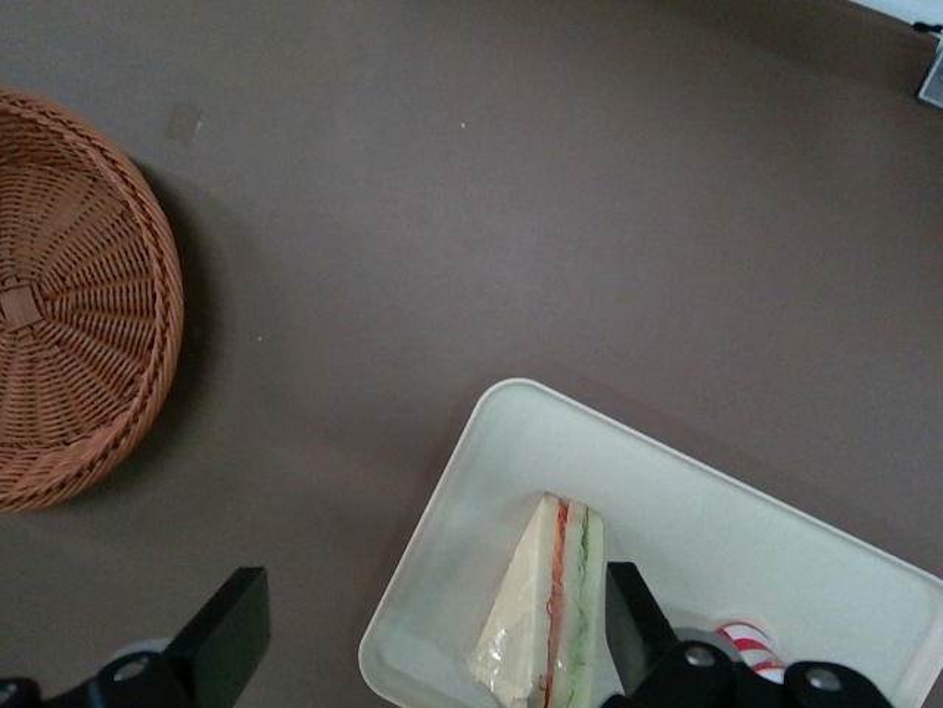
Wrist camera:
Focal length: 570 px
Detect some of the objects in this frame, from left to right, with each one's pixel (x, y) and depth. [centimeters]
brown wicker basket: [92, 291]; 43.2 cm
wrapped sandwich: [535, 648]; 34.2 cm
white plastic tray: [713, 549]; 42.0 cm

